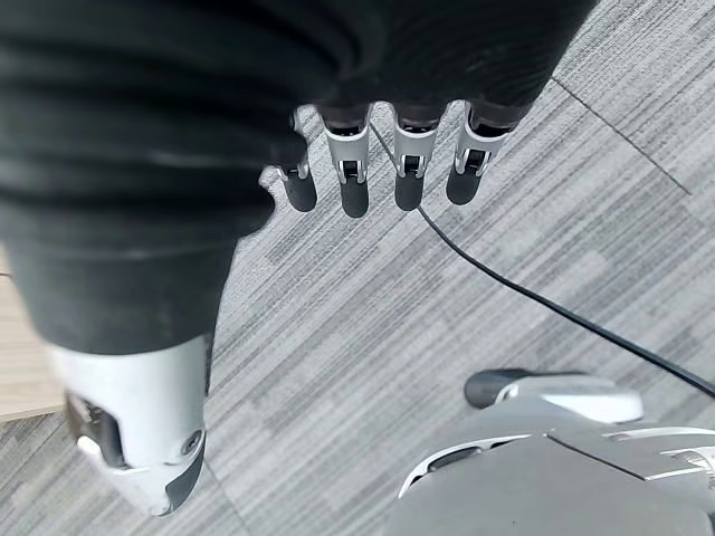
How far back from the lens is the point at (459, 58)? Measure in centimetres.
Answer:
7.2
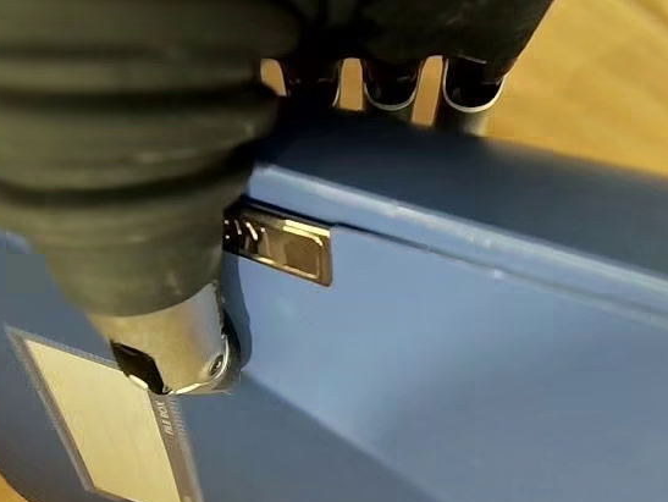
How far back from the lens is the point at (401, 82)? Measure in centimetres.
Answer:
11.2
